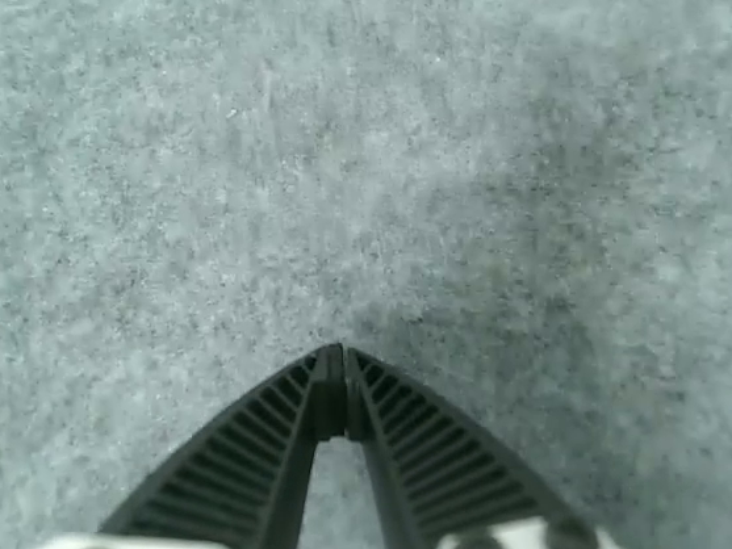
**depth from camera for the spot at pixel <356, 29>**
7.3 in.

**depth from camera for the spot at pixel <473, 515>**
3.2 in.

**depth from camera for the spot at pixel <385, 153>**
6.8 in.

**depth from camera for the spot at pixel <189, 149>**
7.2 in.

